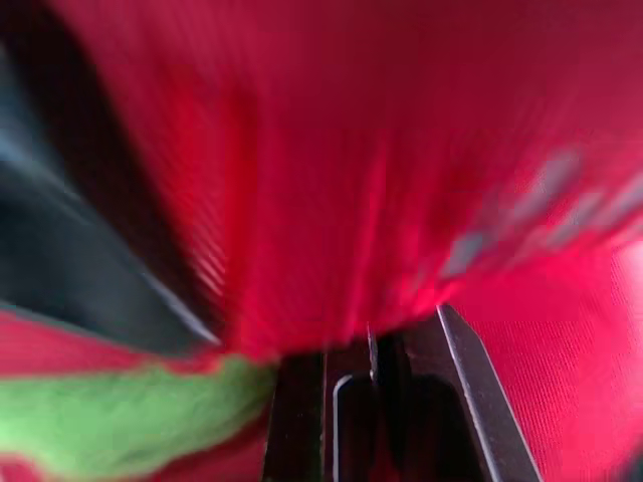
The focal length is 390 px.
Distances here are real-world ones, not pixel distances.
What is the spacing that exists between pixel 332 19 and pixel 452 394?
0.202 feet

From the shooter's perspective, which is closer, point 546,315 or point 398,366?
point 398,366

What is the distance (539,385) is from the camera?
8.5 cm

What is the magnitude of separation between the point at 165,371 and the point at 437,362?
0.045 metres

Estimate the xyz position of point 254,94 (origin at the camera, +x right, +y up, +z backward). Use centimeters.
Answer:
(-1.2, 2.5, -6.8)

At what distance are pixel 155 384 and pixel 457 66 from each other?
3.07 inches

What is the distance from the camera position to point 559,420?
83 mm

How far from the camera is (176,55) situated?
0.203 ft

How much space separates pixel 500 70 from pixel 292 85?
0.125ft

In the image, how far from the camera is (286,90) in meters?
0.068

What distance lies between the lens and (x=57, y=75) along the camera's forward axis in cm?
6.1

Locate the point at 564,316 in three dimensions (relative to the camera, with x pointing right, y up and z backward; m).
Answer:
(0.056, -0.018, -0.091)

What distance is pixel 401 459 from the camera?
62 millimetres

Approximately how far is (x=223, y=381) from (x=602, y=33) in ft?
0.306

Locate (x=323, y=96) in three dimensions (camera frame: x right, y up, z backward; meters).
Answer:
(0.000, 0.025, -0.070)

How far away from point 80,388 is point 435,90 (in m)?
0.081

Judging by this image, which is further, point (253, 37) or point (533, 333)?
point (533, 333)

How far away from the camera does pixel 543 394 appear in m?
0.085

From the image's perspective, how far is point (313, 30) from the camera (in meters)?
0.064

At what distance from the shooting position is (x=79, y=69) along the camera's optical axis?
0.062 metres
